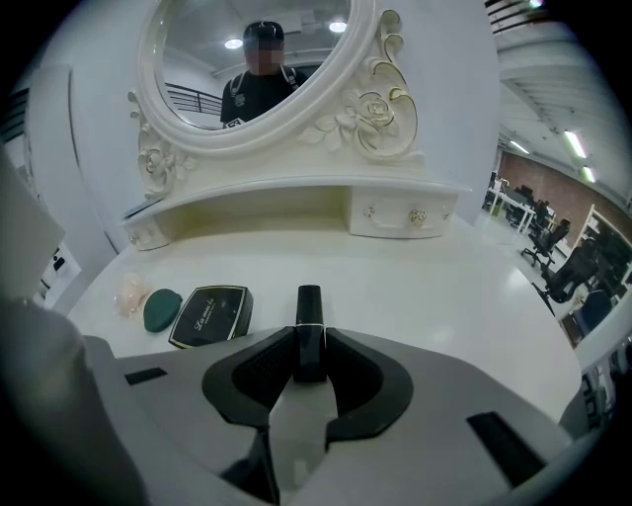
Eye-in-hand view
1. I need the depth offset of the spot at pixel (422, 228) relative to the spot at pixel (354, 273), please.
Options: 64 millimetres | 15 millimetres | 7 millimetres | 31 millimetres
31 millimetres
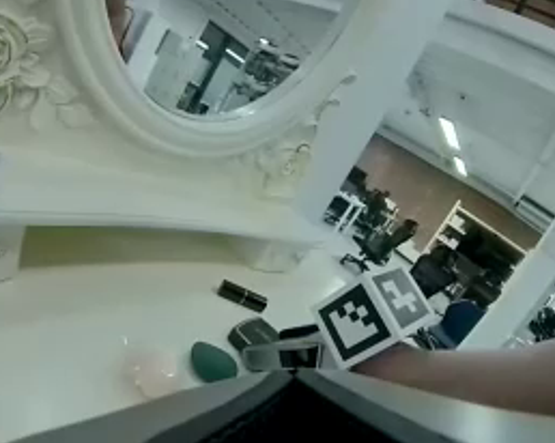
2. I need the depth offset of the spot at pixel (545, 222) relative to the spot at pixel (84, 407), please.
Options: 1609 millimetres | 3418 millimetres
3418 millimetres
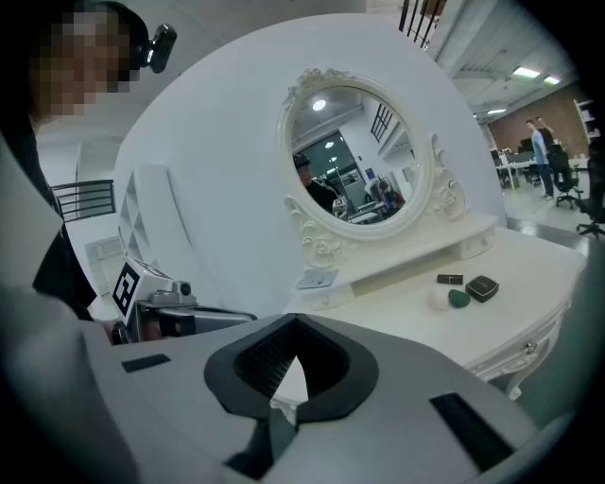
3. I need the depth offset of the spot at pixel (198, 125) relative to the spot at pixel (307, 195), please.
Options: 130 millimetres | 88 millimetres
88 millimetres
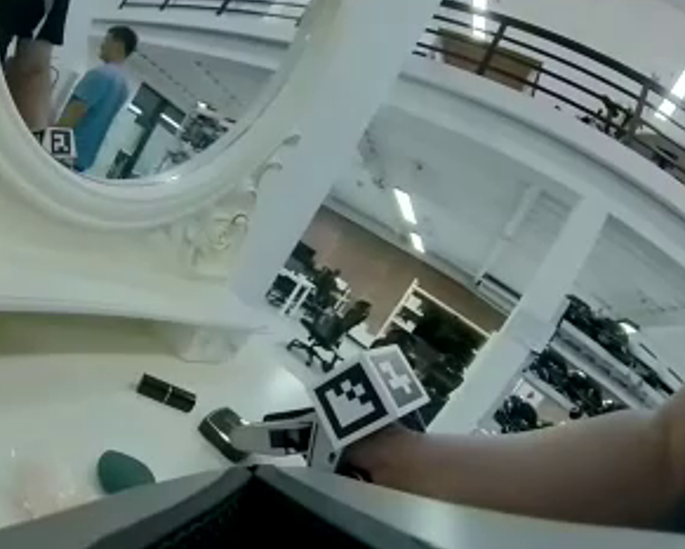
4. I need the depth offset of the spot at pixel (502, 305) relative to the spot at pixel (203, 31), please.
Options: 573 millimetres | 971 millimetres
971 millimetres
